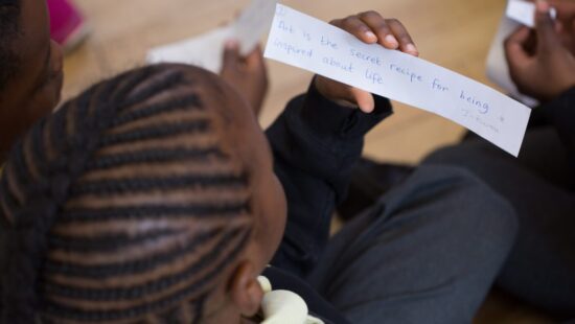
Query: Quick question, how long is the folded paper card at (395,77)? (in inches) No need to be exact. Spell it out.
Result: eight inches
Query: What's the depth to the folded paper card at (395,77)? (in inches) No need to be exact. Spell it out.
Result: twenty-seven inches
